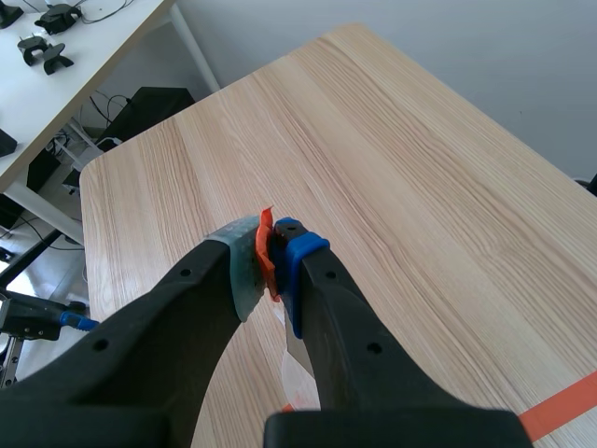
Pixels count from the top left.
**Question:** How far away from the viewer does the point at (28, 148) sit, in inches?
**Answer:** Maybe 30.5 in.

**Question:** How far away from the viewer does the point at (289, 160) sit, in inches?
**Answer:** Maybe 21.7 in.

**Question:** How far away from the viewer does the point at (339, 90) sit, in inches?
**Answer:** Maybe 23.8 in.

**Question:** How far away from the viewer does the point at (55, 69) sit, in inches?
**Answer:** Maybe 36.6 in.

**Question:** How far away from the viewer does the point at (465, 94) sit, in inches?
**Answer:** Maybe 37.7 in.

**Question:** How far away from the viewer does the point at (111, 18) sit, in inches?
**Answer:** Maybe 40.2 in.

